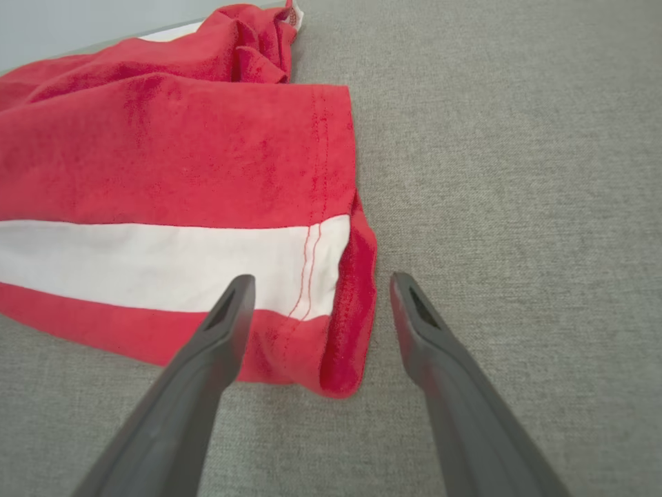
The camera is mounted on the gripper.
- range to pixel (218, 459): 12 centimetres
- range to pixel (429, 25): 24 centimetres
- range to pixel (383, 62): 22 centimetres
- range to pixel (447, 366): 7 centimetres
